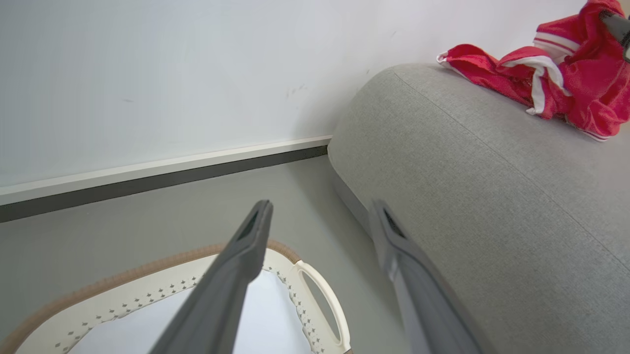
| depth reading for the grey fabric sofa near <492, 206> | 30.9 centimeters. |
| range to the point at <567, 323> | 26.5 centimeters. |
| less depth (the point at <457, 230> vs the point at <130, 282>) | The point at <130, 282>. |
| the point at <117, 267> z-depth | 37.6 centimeters. |
